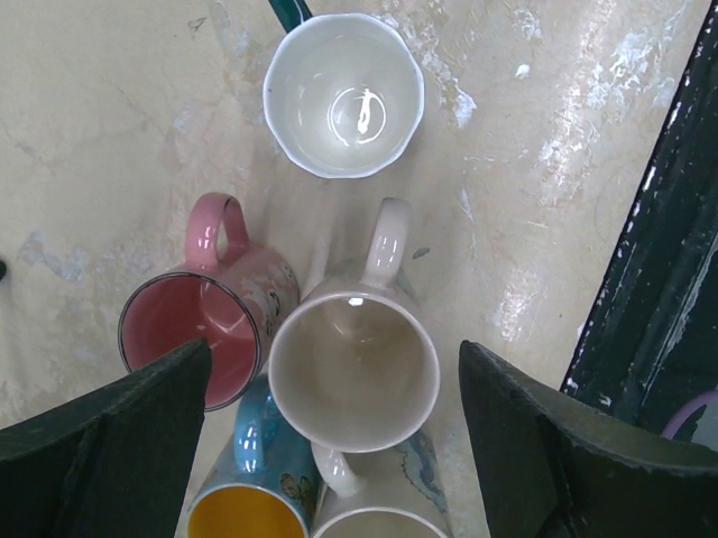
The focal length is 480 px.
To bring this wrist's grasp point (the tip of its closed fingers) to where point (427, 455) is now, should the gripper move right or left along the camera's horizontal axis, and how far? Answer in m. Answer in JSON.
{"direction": "right", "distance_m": 0.057}

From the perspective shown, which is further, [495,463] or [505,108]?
[505,108]

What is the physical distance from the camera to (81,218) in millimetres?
392

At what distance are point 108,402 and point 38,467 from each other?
26 mm

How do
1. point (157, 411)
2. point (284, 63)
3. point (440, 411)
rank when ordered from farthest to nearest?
1. point (440, 411)
2. point (284, 63)
3. point (157, 411)

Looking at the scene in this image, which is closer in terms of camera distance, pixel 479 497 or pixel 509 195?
pixel 509 195

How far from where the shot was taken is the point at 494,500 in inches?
4.41

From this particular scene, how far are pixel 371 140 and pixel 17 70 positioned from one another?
0.280m

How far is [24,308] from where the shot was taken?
1.359ft

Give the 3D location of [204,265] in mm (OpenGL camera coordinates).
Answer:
(-89, 2, -278)

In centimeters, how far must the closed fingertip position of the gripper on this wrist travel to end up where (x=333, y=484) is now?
16.9

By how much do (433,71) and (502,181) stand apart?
0.309ft

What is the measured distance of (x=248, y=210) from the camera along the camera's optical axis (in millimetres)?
379

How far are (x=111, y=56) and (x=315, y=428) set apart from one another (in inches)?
12.29

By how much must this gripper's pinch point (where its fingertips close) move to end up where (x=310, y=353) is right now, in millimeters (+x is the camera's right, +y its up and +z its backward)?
(-22, -27, -149)

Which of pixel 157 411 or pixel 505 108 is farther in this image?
pixel 505 108

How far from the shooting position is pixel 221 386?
301 mm

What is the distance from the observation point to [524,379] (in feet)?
0.358

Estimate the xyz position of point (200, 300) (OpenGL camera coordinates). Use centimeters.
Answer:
(-12.5, -2.5, -37.9)

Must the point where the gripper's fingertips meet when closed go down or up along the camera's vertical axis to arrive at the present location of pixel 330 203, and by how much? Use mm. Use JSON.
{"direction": "up", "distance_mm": 76}

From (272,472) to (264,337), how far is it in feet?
0.321

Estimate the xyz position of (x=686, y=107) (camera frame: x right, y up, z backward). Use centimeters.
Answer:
(22.9, 11.4, -33.5)

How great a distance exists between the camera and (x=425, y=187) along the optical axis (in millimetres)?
365

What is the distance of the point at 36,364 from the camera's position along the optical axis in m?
0.426

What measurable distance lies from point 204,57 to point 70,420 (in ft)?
1.095

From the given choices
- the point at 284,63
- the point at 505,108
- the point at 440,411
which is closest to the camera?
the point at 284,63

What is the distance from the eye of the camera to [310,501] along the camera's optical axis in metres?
0.323
